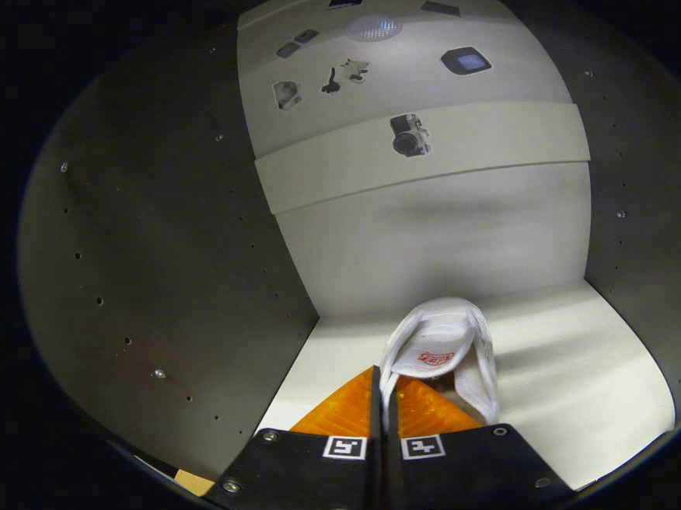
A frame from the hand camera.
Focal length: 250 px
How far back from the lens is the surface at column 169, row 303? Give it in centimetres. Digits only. 13.6
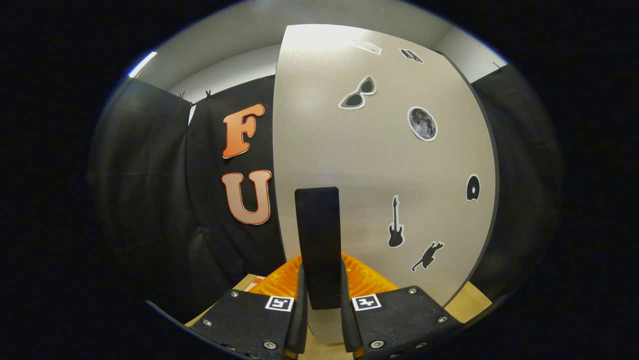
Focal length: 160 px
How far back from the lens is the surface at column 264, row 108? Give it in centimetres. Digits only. 70.6
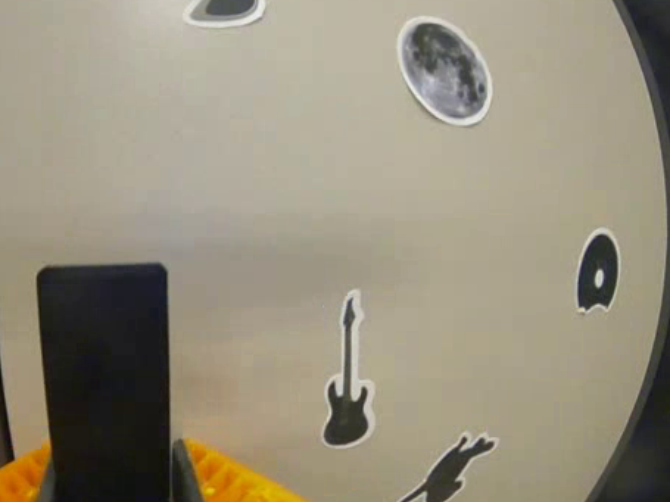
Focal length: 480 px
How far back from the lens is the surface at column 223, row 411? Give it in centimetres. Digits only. 14.0
